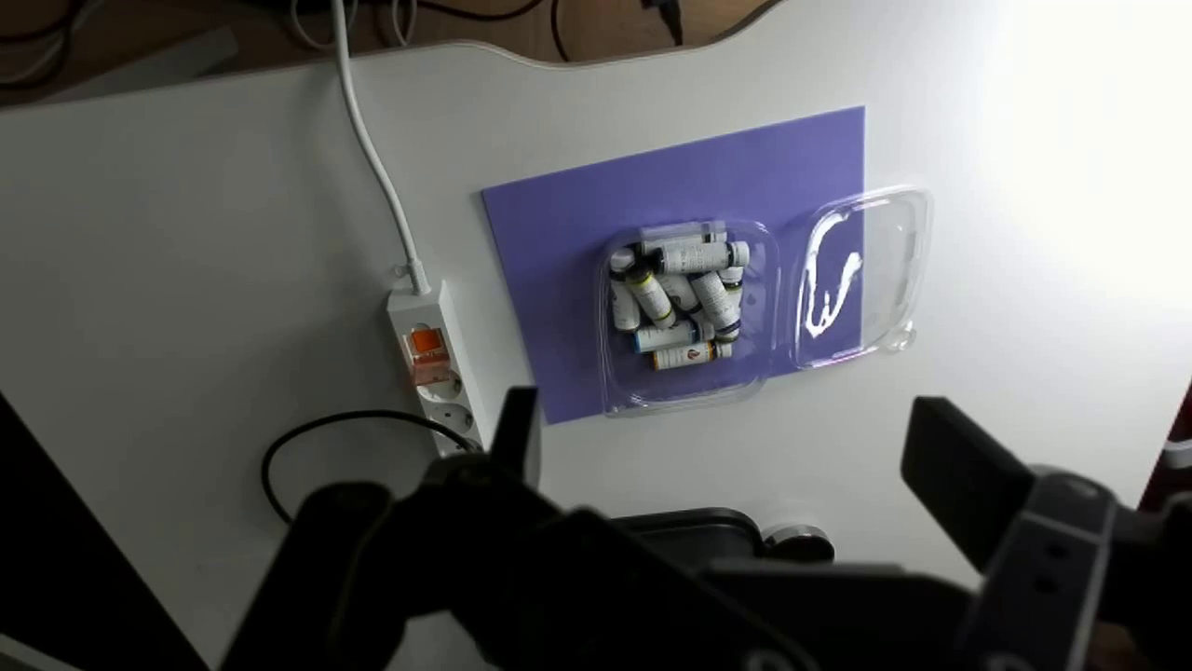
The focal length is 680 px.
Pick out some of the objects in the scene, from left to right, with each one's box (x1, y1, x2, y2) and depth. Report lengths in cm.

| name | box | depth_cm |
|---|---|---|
| white power cable | [332, 0, 430, 294] | 58.0 |
| white power strip | [387, 281, 494, 456] | 59.7 |
| purple sheet | [482, 107, 864, 423] | 59.9 |
| clear plastic container | [596, 220, 782, 416] | 69.6 |
| small white vial | [609, 248, 641, 333] | 62.3 |
| small white vial | [626, 264, 676, 329] | 59.7 |
| small white vial | [634, 320, 715, 353] | 64.0 |
| small white vial | [652, 241, 750, 274] | 58.0 |
| small white vial | [653, 343, 732, 370] | 65.5 |
| small white vial | [657, 275, 699, 312] | 61.4 |
| small white vial | [690, 271, 740, 340] | 61.0 |
| clear plastic container | [786, 186, 932, 369] | 67.0 |

